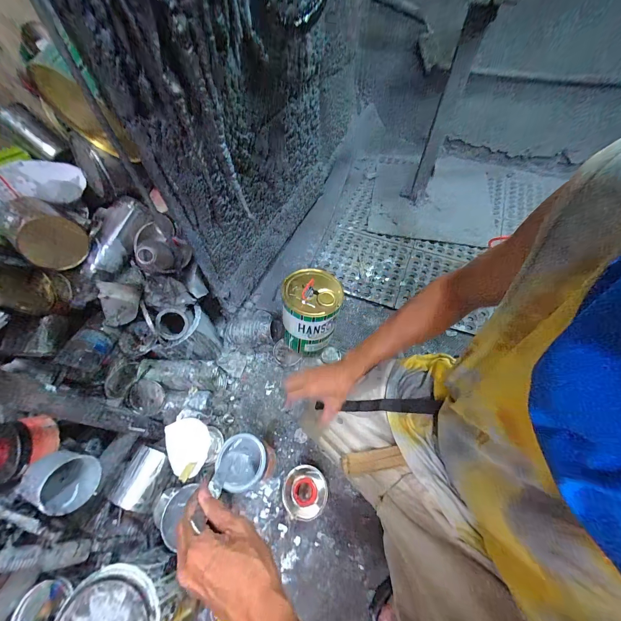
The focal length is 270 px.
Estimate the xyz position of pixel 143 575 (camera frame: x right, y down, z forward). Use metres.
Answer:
(-0.268, 0.427, 0.433)

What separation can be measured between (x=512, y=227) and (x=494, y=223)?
0.255ft

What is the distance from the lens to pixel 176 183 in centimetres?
48.6

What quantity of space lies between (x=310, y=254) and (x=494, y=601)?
90.5 cm

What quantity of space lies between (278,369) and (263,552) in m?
0.535

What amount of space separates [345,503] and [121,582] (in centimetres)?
42.6

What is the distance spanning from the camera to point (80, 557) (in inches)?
19.07

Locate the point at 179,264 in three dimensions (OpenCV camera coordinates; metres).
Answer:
(-0.306, -0.108, 0.631)

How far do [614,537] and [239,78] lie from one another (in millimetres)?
667

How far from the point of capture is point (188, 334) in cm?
66.3

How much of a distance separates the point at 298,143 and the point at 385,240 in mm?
457

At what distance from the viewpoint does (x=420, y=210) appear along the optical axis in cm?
109.8

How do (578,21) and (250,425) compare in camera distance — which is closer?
(250,425)

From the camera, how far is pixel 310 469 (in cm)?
61.1

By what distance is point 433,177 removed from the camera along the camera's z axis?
1.169 metres

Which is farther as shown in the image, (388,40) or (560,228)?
(388,40)

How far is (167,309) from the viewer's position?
0.634m

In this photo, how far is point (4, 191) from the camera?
1.823ft

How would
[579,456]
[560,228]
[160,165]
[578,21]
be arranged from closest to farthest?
[579,456], [560,228], [160,165], [578,21]

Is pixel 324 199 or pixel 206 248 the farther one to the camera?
pixel 324 199

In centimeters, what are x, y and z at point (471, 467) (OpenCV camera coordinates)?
(20.0, 19.4, 33.4)

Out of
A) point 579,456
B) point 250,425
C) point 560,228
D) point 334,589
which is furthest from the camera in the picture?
point 250,425

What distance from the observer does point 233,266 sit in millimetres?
765
